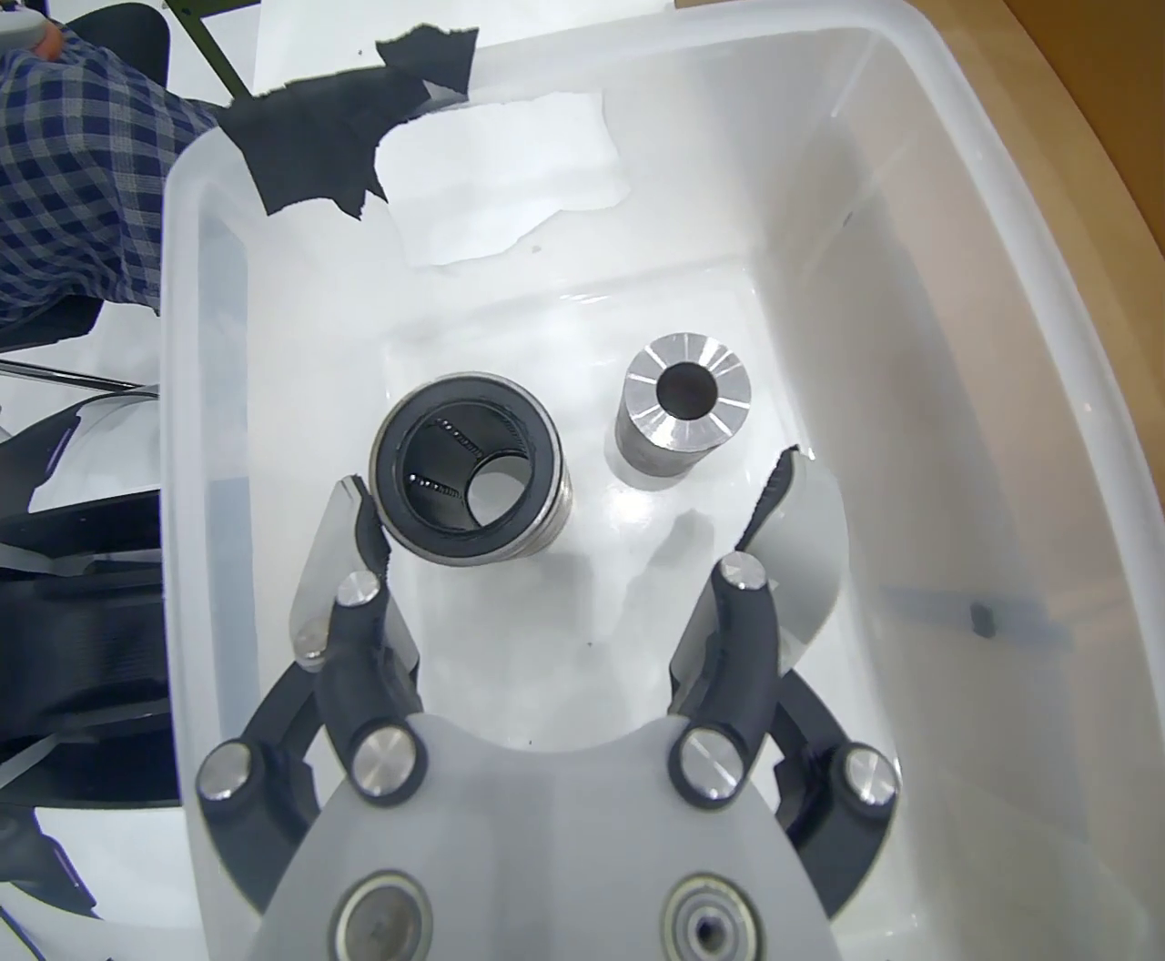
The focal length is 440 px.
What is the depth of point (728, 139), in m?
0.130
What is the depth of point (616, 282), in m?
0.188
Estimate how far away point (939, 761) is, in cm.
12.5
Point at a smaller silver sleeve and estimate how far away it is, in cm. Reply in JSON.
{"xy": [682, 404], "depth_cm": 13.3}
